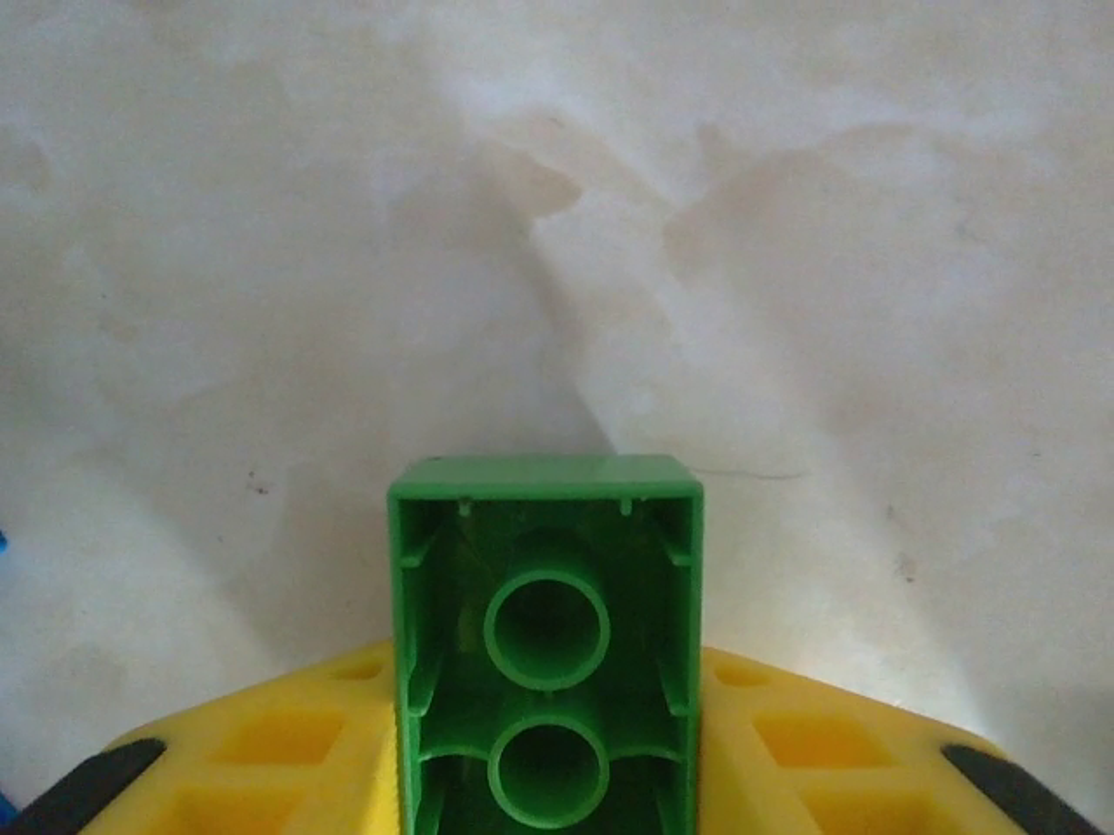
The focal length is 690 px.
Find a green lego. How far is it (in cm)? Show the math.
Position in the image: (547, 573)
Opposite edges: (395, 645), (698, 645)
Apparent size = 698 - 395 = 303 px
Actual size: about 3.1 cm
Depth = focal length * actual size / apparent size = 690 * 3.1 / 303 = 7.1 cm
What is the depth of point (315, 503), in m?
0.09
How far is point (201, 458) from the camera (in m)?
0.09
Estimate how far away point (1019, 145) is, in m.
0.08
